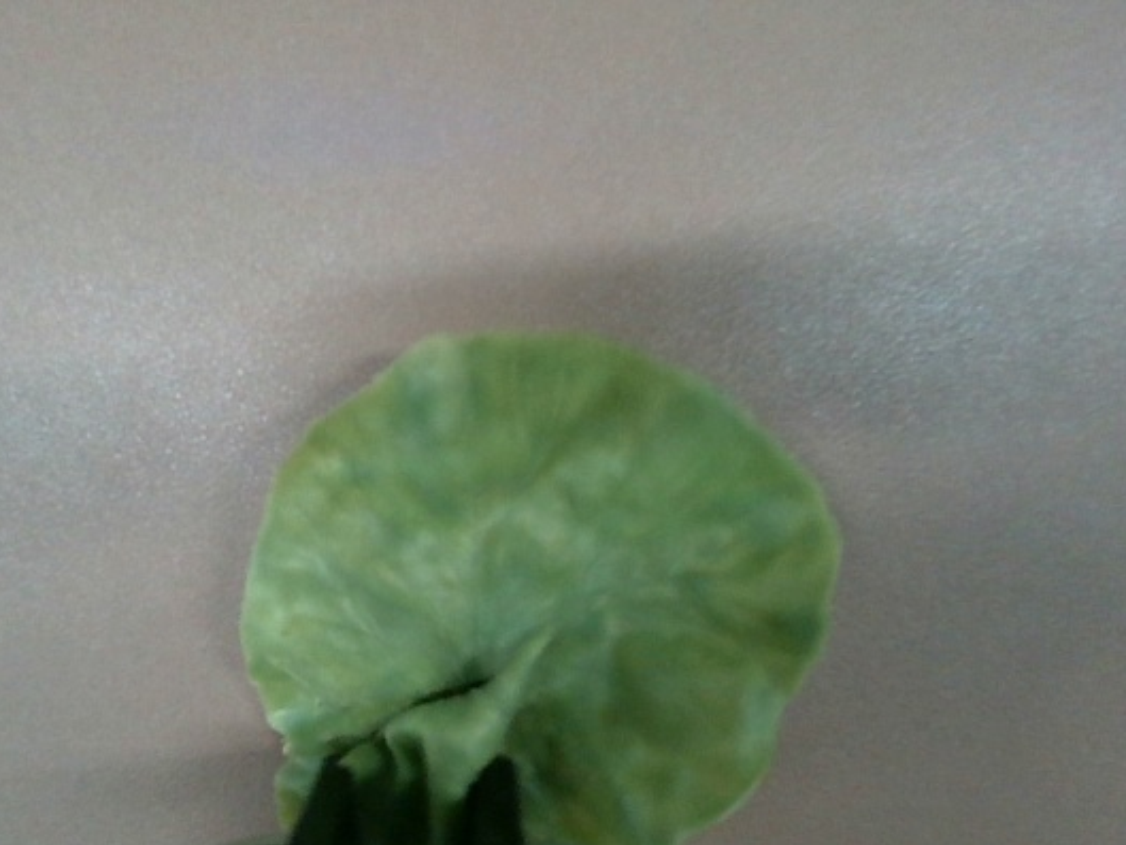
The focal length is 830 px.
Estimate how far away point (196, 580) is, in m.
0.154
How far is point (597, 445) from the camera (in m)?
0.135
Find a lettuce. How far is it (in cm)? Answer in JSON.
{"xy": [569, 577], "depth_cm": 13.8}
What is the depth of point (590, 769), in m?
0.142
